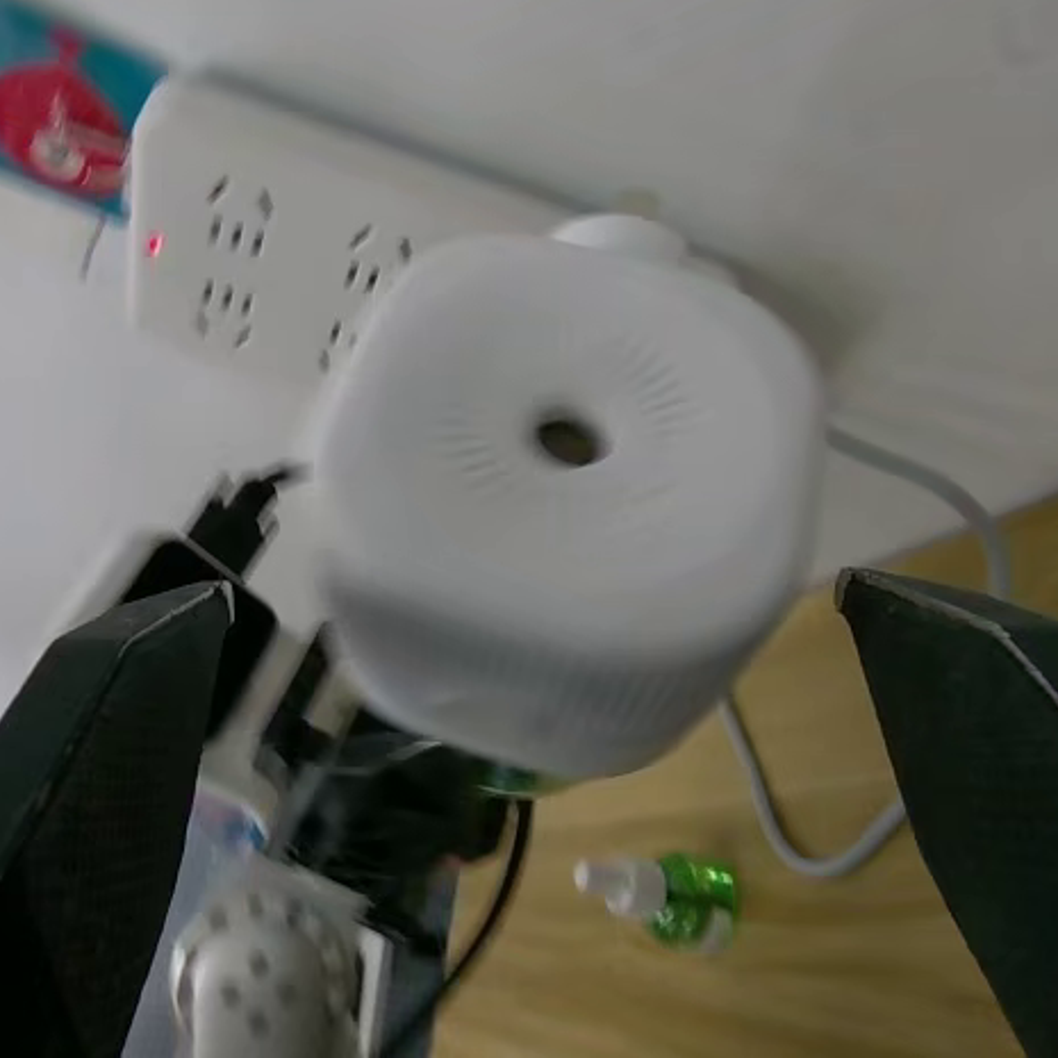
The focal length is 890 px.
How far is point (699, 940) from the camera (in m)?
0.418
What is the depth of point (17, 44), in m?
0.230
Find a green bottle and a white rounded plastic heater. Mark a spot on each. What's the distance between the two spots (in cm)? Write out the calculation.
Green bottle: at (679, 893), depth ≈ 42.0 cm
White rounded plastic heater: at (567, 442), depth ≈ 10.4 cm
Gap in the image plane ≈ 20.8 cm
Depth gap = 42.0 − 10.4 = 31.6 cm
Straight-line distance = √(gap in the image plane² + depth gap²) = √(20.8² + 31.6²) = 37.8 cm
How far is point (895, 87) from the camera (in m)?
0.212
